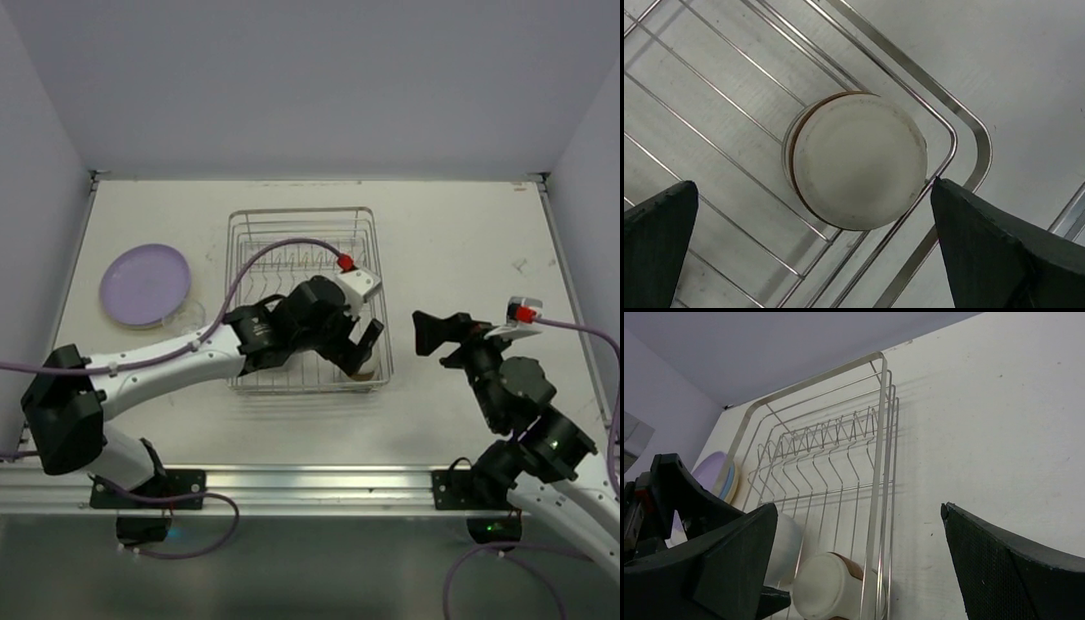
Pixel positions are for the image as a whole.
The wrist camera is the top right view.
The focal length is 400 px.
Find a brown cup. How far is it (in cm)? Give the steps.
Pixel: (858, 161)
Edges: (818, 102), (896, 220)
Span in the image = √((896 - 818)² + (220 - 102)²) = 141 px
Actual span ≈ 6.7 cm
Distance from the camera = focal length × actual span / span in the image = 400 × 6.7 / 141 = 19.0 cm
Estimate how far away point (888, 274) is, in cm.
29.8
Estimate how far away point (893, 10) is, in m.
0.312
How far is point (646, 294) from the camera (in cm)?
10.6
